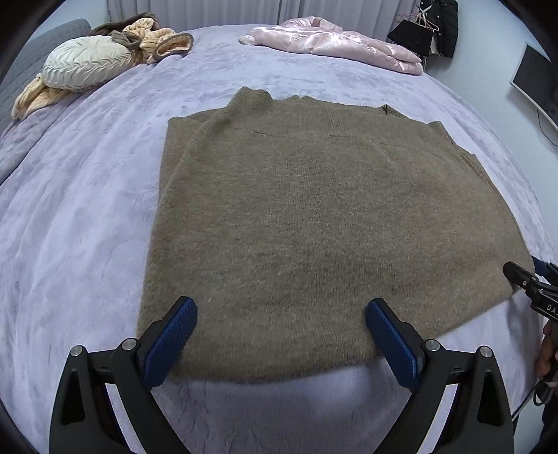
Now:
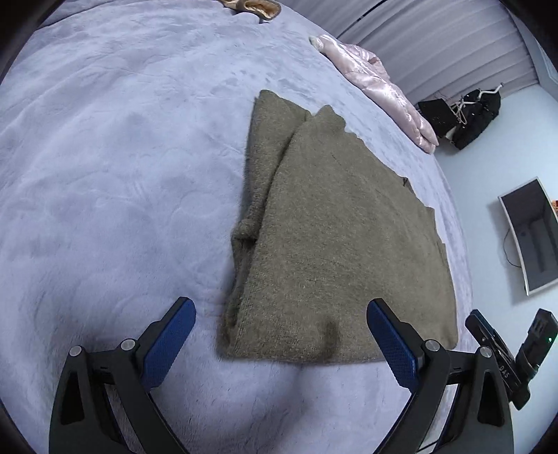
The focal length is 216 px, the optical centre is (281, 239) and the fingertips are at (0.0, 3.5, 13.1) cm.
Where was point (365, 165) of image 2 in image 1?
[313, 118]
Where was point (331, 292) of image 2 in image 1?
[253, 291]
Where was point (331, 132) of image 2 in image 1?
[253, 111]
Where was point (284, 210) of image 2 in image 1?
[171, 230]
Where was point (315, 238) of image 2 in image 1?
[223, 238]
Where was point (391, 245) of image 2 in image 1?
[362, 190]
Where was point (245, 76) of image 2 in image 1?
[160, 118]
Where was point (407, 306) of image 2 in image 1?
[418, 263]
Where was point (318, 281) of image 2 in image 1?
[229, 286]
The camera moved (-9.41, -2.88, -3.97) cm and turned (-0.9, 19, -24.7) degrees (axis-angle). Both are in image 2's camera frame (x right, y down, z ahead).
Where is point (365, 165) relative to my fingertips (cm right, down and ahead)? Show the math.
Match in image 1: (313, 118)
Lens distortion: significant, but it mostly cancels in the depth
Corrected for the turn = (313, 118) rotated by (0.9, -19, 24.7) degrees = (291, 126)
Shift in x = 291 − 365 = -74 px
Pixels from centre = 291 − 281 = 10 px
Depth = (focal length × move right − pixels from centre × move ahead) / shift = (216 × (-9.41) − 10 × (-3.97)) / (-74) = (-2032.56 − (-39.7)) / (-74) = -1992.86 / (-74) = 26.9 cm
Right of the camera ≈ 11.6 cm
Down from the camera ≈ -10.2 cm
Offset = (right, down, depth) − fingertips = (11.6, -10.2, 26.9) − (0.0, 3.5, 13.1) = (11.6, -13.7, 13.8) cm
Is that point where the fingertips would close? no
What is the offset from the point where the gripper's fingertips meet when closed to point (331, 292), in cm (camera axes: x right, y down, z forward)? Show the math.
Match in image 1: (253, 291)
Lens distortion: small
Corrected for the turn = (253, 291) rotated by (0.9, -19, 24.7) degrees = (154, 259)
Shift in x = 154 − 331 = -177 px
Pixels from centre = 154 − 281 = -127 px
Depth = (focal length × move right − pixels from centre × move ahead) / shift = (216 × (-9.41) − (-127) × (-3.97)) / (-177) = (-2032.56 − 504.19) / (-177) = -2536.75 / (-177) = 14.3 cm
Right of the camera ≈ 3.5 cm
Down from the camera ≈ 3.7 cm
Offset = (right, down, depth) − fingertips = (3.5, 3.7, 14.3) − (0.0, 3.5, 13.1) = (3.5, 0.2, 1.2) cm
Is that point where the fingertips would close? maybe
